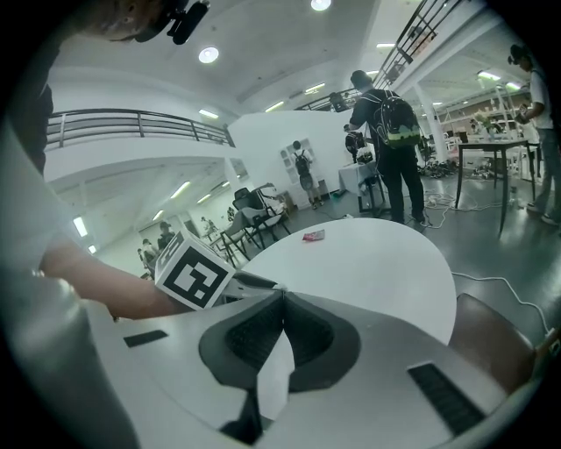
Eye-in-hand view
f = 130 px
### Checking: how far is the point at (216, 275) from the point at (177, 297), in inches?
Roughly 2.0 inches in a straight line.

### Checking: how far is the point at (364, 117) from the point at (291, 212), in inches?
Roughly 129.9 inches in a straight line.

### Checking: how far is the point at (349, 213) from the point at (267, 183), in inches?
Roughly 86.6 inches in a straight line.

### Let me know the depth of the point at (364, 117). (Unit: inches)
Depth: 35.2 inches.

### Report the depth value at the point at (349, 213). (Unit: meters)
The depth is 2.233 meters.

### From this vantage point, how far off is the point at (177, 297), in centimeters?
Maybe 11.2 centimeters.

